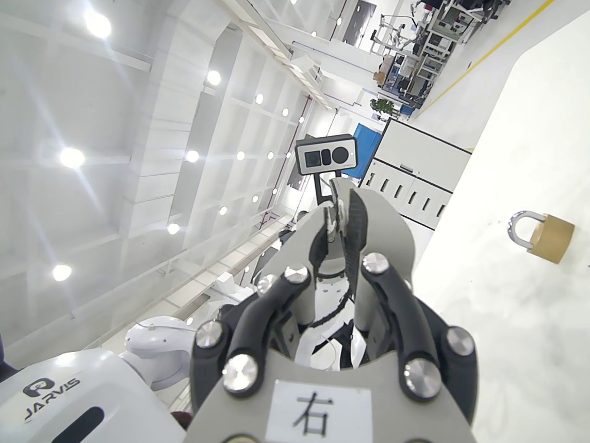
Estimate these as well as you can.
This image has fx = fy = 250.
gripper opening for the brass padlock at x=548, y=242: 60 mm
the brass padlock at x=548, y=242 camera depth: 243 mm
